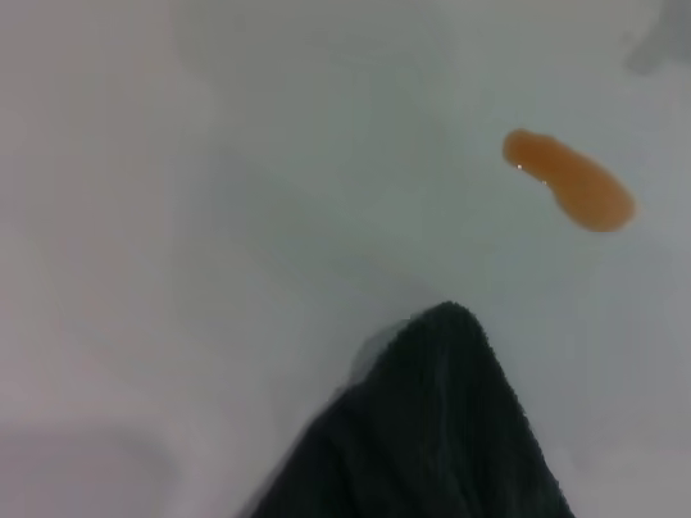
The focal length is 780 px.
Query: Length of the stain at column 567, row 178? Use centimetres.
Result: 5.7
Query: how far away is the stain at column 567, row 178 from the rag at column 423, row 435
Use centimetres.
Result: 13.4
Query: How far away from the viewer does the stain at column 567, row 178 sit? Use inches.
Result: 12.4
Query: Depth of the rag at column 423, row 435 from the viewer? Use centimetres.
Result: 22.4
